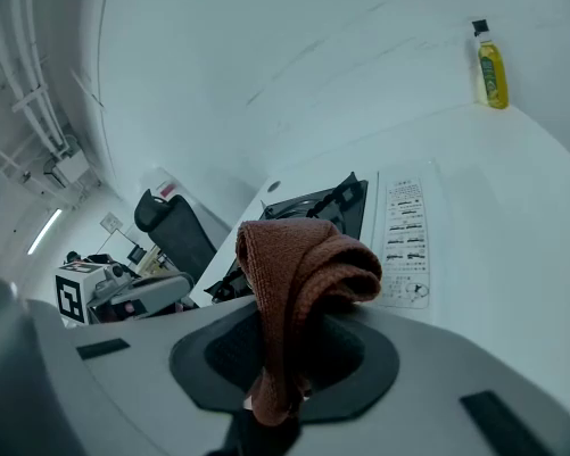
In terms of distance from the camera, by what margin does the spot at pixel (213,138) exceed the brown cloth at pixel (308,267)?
0.654 metres
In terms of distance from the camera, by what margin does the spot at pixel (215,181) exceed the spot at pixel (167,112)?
0.350 metres
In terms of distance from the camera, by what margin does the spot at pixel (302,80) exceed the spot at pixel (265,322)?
0.319 metres
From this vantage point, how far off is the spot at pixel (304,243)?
0.096 metres
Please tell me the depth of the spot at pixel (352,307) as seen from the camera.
0.084 metres
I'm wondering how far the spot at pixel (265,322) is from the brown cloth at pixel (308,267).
0.036 metres
